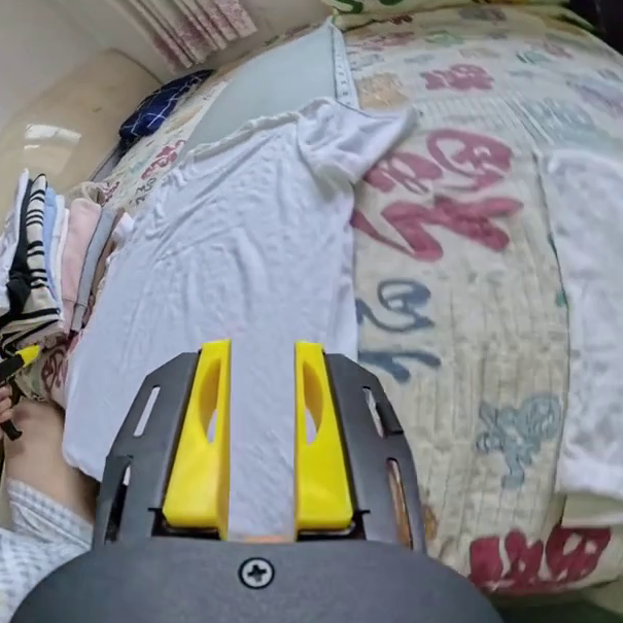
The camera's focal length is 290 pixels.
measured distance the surface at (446, 431) to the surface at (436, 152) (inches) ... 14
the surface at (375, 466) depth value (inches) ... 3
point-to-point distance the surface at (440, 510)–the surface at (101, 188) (inches) ... 55
proximity winner the surface at (128, 362) vs the surface at (440, 510) ... surface at (440, 510)
the surface at (436, 152) camera depth (inches) ... 15
the surface at (446, 431)-the surface at (101, 188) closer to camera ... surface at (446, 431)
measured depth of the surface at (358, 497) (inches) ... 2
